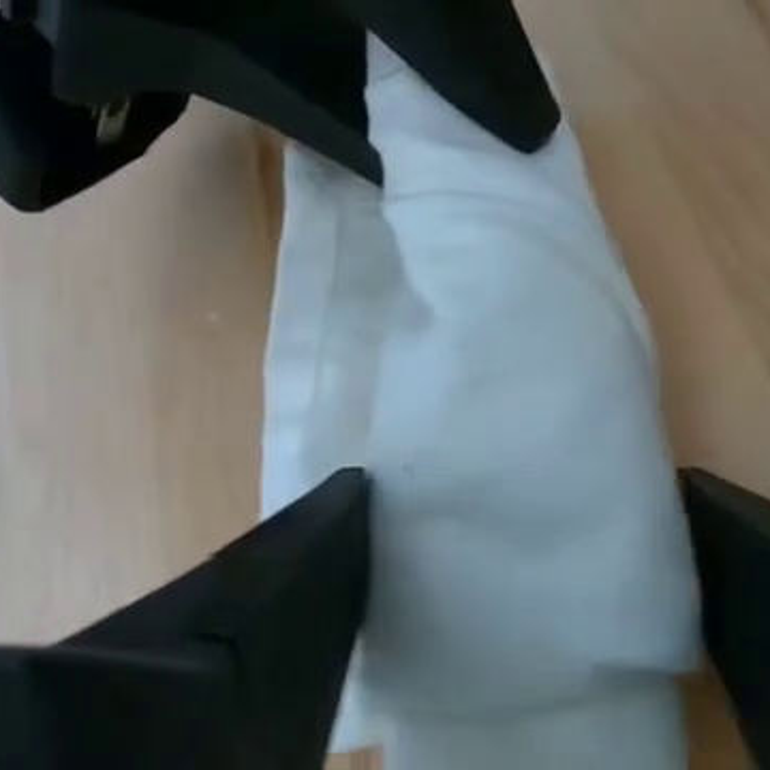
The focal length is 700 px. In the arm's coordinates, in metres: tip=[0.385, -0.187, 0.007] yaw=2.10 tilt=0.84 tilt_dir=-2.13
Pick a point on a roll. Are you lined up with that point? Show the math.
Roll: at (514, 514)
Going straight down, the gripper lands at: (520, 514)
Offset right in the picture ≈ 0.003 m
Offset up in the picture ≈ -0.003 m
Picture right, in the arm's axes = (cos(yaw), sin(yaw)) = (cos(2.10), sin(2.10)) = (-0.505, 0.863)
Picture up, in the arm's axes = (-sin(yaw), cos(yaw)) = (-0.863, -0.505)
Move = offset right · picture right + offset up · picture up = 0.003 · (-0.505, 0.863) + (-0.003) · (-0.863, -0.505) = (0.001, 0.004) m
New position = tip + move = (0.385, -0.187) + (0.001, 0.004) = (0.386, -0.183) m
Length of the move = √(0.001² + 0.004²) = 0.004 m
Lined up (within 0.02 m)? 0.004 < 0.02, so yes
